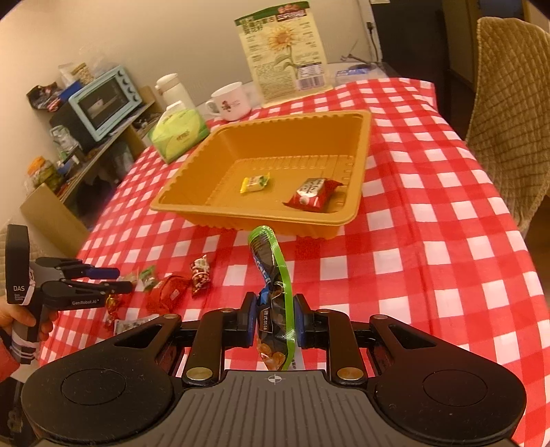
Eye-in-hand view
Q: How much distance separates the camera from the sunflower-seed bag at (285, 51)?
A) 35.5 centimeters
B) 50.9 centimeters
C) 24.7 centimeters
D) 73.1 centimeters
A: B
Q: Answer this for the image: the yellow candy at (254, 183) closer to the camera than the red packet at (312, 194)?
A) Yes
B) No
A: B
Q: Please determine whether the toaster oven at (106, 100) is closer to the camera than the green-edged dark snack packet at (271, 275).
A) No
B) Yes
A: A
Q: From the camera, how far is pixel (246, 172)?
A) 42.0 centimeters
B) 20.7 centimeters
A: A
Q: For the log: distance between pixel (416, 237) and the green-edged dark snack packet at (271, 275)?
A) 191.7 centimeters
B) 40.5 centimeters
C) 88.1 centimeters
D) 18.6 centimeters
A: D
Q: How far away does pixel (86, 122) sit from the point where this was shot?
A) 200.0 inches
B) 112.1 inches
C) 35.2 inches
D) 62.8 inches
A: C
